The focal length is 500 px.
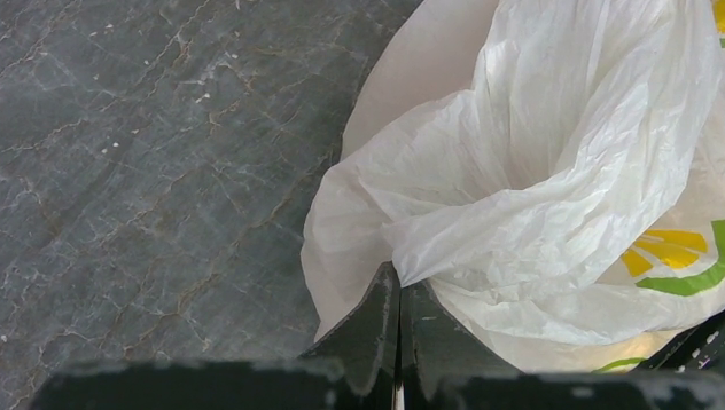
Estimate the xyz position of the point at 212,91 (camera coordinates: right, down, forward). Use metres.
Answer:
(-0.092, -0.071, 0.321)

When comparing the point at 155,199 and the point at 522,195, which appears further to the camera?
the point at 155,199

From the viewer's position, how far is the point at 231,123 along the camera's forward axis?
318 mm

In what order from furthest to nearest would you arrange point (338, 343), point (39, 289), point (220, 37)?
point (220, 37), point (39, 289), point (338, 343)

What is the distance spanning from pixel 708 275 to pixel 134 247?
0.963 ft

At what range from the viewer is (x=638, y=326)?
0.539ft

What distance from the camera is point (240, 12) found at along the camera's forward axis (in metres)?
0.332

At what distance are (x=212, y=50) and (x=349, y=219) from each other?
21.3 centimetres

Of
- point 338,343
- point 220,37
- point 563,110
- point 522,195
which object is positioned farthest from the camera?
point 220,37

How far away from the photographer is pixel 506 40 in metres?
0.163

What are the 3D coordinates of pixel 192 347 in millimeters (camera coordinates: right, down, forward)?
(-96, 82, 291)

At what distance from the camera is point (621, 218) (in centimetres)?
13.9

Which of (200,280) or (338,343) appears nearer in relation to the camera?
(338,343)

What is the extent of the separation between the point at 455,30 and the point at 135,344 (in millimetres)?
241

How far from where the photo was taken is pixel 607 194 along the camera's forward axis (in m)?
0.137

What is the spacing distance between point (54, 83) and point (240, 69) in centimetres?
10.9

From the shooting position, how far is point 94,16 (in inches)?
12.84

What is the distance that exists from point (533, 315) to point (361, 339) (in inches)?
3.25

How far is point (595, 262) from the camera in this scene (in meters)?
0.141

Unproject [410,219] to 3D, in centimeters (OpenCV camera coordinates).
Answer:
(1.3, 0.4, 13.7)

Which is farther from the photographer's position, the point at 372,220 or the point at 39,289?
the point at 39,289

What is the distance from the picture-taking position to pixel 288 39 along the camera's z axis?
330 millimetres

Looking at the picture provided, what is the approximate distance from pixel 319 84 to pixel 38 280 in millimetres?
198
